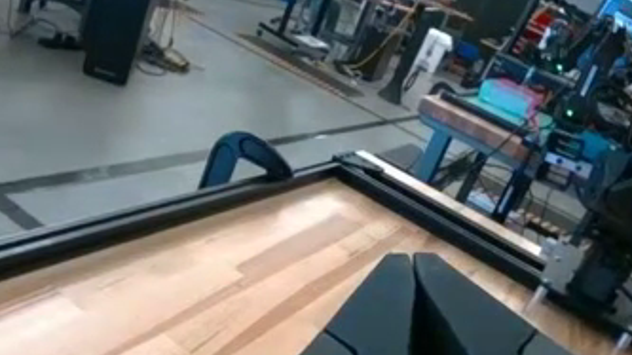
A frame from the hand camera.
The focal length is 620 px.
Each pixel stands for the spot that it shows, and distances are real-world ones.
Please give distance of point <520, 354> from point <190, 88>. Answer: ~4.06 m
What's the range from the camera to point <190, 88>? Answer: ~4.00 m
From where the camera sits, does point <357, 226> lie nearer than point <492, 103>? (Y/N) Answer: Y
